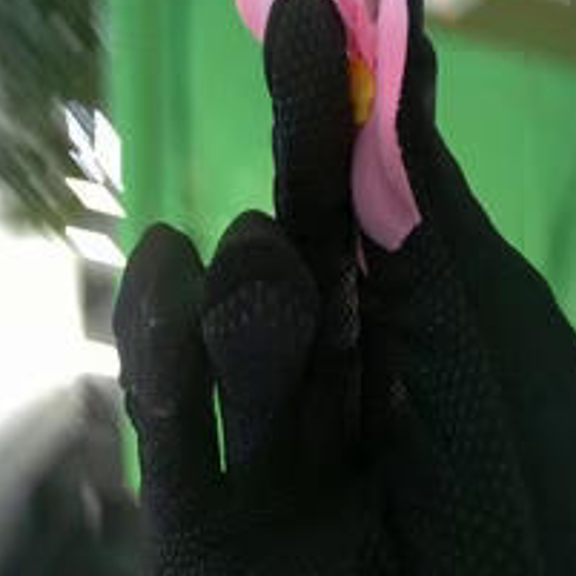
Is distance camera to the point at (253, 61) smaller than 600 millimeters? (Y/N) N
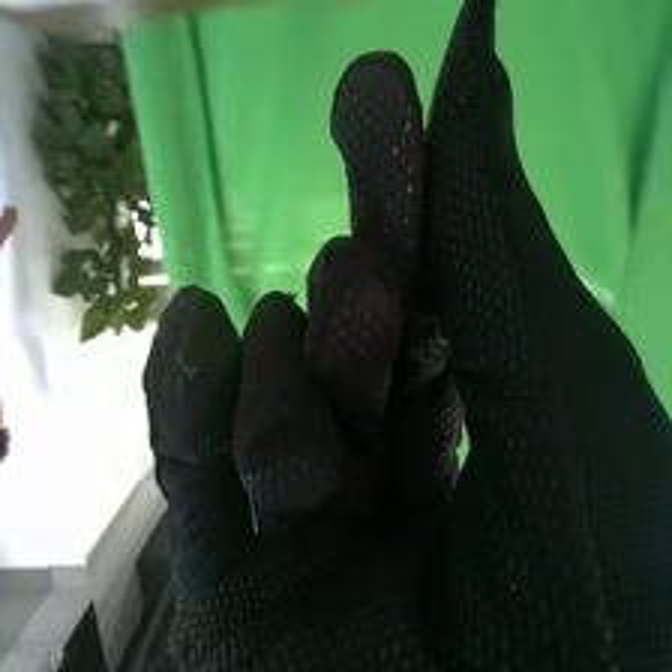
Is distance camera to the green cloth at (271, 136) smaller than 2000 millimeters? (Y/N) Y
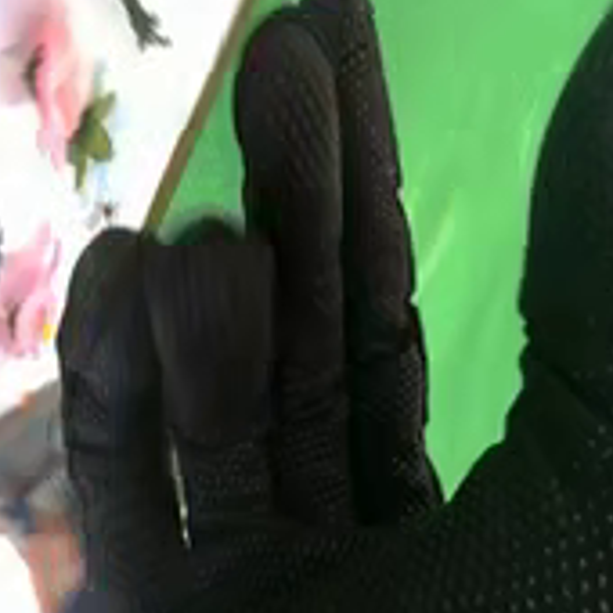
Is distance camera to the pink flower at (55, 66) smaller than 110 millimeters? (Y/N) N
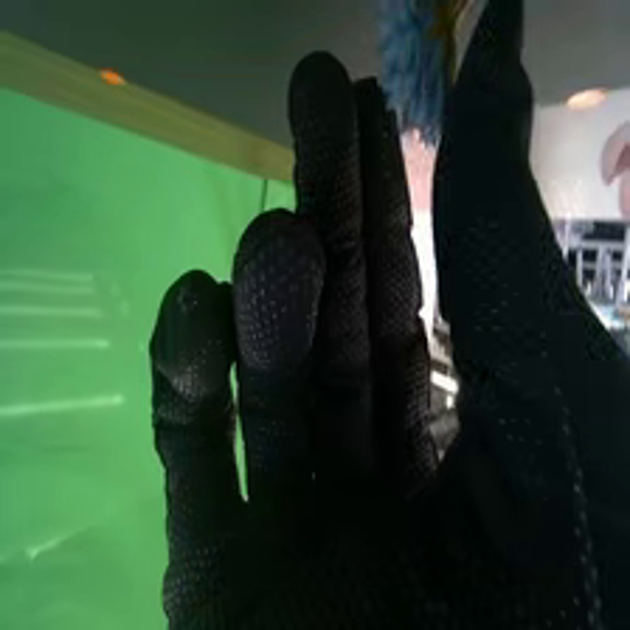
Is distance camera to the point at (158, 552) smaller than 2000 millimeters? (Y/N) Y
